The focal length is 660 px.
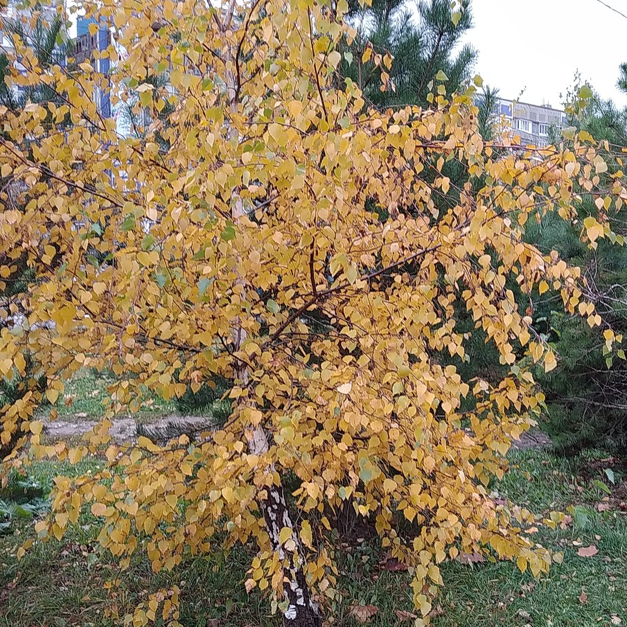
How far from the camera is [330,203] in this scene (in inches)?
75.1

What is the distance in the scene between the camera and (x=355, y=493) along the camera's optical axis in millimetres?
3161

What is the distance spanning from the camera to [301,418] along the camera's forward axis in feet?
7.63

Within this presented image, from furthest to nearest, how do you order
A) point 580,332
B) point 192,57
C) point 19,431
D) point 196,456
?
point 580,332 → point 19,431 → point 196,456 → point 192,57

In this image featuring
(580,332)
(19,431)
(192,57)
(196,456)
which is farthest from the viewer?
(580,332)

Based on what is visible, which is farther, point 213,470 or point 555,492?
point 555,492

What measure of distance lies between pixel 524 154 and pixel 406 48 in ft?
5.66

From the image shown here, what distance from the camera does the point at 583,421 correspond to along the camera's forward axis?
17.3 feet

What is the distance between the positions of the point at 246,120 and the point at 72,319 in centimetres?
100

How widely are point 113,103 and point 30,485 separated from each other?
8.51 ft

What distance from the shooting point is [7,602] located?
141 inches

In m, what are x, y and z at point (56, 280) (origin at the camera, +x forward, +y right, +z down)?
(2.32, -0.89, -0.12)

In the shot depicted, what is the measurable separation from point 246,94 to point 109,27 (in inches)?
29.1

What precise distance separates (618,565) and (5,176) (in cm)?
392

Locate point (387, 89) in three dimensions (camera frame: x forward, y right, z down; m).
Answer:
(3.82, 0.43, -1.30)

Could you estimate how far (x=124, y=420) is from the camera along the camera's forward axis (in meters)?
7.29

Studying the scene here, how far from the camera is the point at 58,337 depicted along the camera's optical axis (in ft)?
7.05

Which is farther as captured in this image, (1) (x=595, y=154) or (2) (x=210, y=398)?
(2) (x=210, y=398)

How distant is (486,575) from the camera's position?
12.5 feet

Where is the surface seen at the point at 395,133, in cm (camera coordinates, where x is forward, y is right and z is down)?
(201, 25, -55)

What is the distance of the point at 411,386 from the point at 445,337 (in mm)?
563

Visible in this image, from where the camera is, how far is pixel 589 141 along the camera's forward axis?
2.03m

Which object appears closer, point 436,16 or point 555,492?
point 436,16
